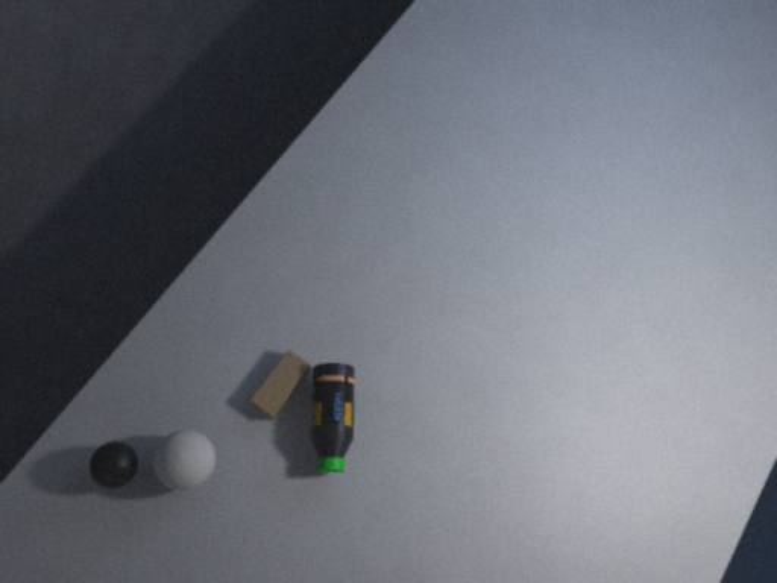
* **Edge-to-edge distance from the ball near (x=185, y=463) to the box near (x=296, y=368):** 2.5 inches
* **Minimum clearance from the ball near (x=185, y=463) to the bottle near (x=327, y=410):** 4.3 inches
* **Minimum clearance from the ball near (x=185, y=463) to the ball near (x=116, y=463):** 0.8 inches
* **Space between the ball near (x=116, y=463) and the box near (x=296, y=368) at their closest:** 5.4 inches
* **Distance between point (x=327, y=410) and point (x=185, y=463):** 6.4 inches
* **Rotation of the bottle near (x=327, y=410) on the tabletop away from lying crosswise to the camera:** 90 degrees
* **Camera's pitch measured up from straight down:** 21 degrees
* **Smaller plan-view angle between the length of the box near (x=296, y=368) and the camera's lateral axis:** 56 degrees
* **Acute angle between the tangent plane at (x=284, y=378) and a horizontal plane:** 0 degrees
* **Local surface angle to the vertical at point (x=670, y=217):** 90 degrees
